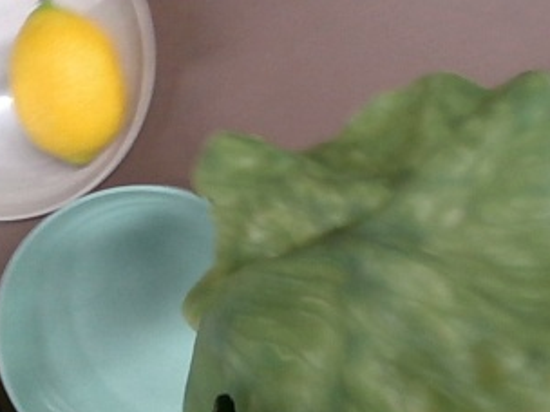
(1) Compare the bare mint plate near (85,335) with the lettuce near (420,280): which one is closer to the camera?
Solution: It looks like the lettuce is nearer.
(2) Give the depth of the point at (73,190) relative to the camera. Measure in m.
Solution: Estimated at 0.417 metres.
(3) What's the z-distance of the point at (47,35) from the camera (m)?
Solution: Looks like 0.363 metres.
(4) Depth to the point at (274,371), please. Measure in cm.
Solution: Roughly 14.6 centimetres.
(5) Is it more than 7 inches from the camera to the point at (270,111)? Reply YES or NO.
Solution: YES
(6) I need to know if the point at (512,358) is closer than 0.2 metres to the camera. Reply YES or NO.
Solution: YES
